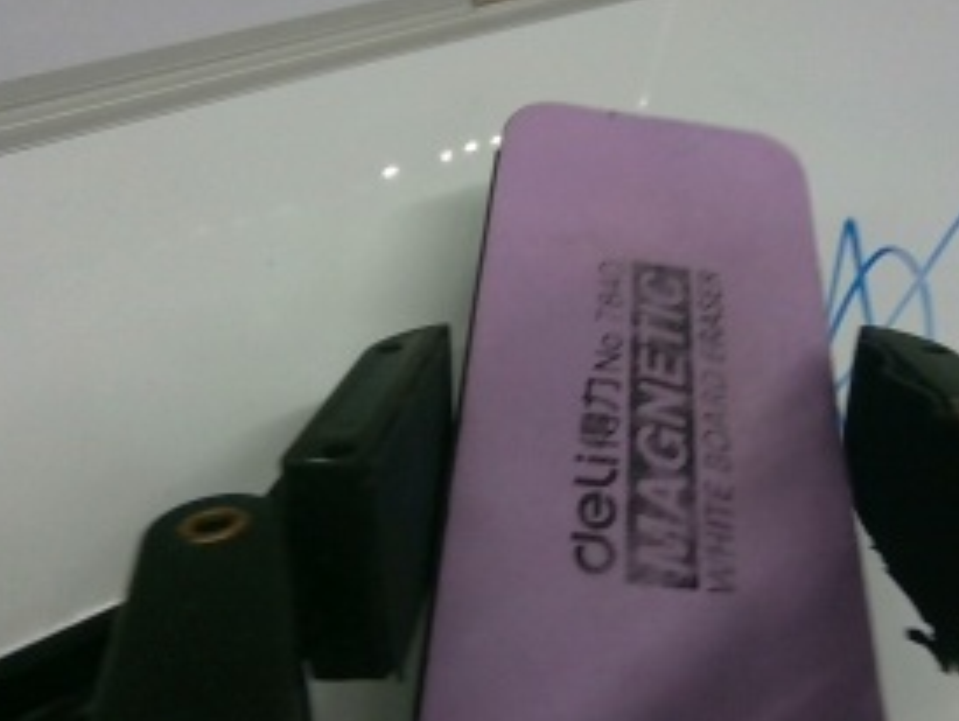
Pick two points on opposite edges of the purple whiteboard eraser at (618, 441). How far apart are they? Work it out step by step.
Actual size ≈ 4.4 cm
Endpoints: (460, 441), (838, 441)
Size in pixels = 838 − 460 = 378 px
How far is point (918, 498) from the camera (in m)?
0.080
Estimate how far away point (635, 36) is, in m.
0.184
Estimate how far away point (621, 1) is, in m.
0.190
